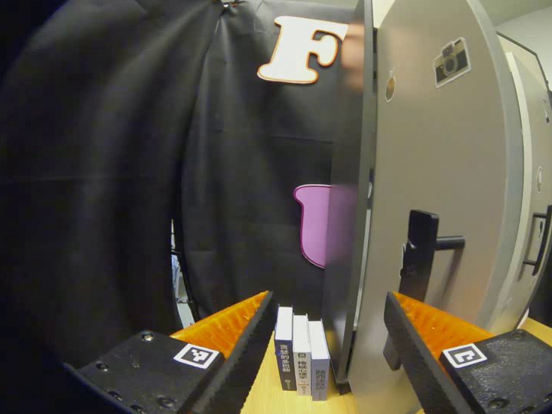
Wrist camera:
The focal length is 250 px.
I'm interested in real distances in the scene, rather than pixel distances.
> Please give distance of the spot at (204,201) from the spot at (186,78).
about 37.2 cm
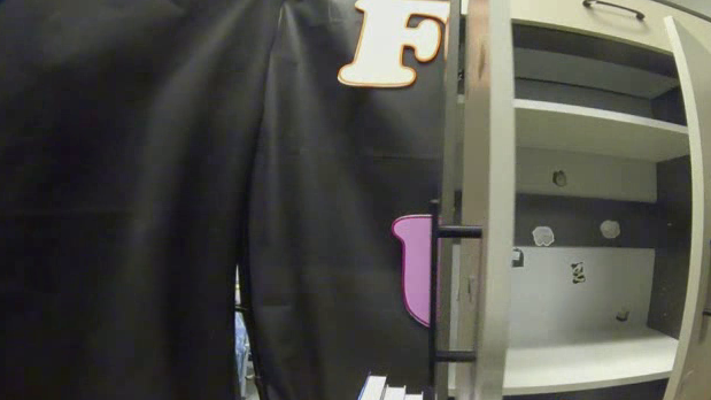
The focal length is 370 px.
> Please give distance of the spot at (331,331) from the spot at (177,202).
about 46.0 cm
